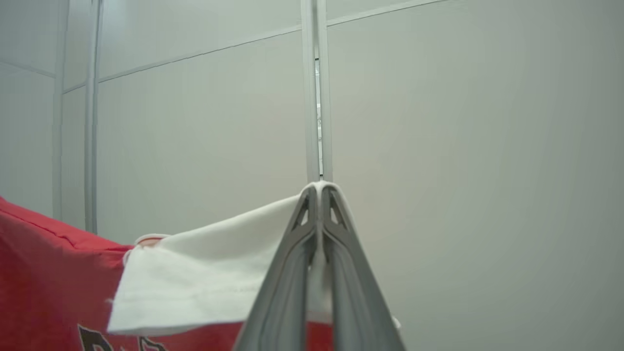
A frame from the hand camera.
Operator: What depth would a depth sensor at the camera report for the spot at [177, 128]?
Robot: About 899 mm
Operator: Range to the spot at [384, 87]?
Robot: About 701 mm
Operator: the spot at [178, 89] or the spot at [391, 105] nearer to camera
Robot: The spot at [391, 105]
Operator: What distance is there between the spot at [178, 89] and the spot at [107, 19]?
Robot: About 526 mm
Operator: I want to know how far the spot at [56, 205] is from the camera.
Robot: About 949 mm
